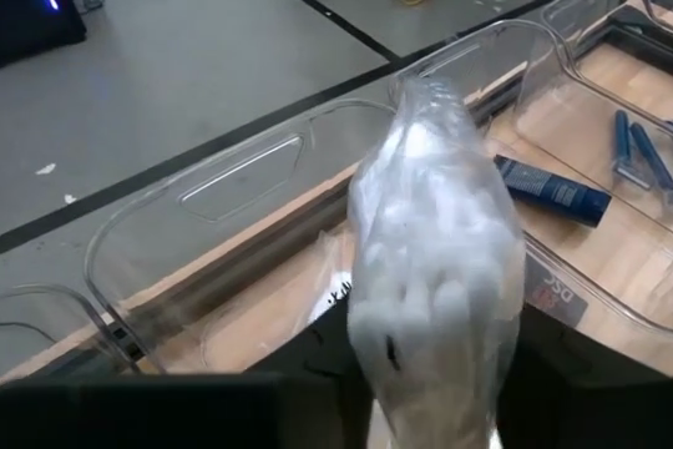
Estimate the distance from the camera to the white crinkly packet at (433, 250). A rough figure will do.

7 cm.

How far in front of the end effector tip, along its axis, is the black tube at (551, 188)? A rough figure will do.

22 cm.

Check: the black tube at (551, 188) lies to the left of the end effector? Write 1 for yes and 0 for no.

0

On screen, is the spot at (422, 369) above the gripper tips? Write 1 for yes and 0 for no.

0.

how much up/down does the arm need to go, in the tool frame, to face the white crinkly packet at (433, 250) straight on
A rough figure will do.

Up by 3 cm.

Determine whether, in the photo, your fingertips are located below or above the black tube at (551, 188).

Below.

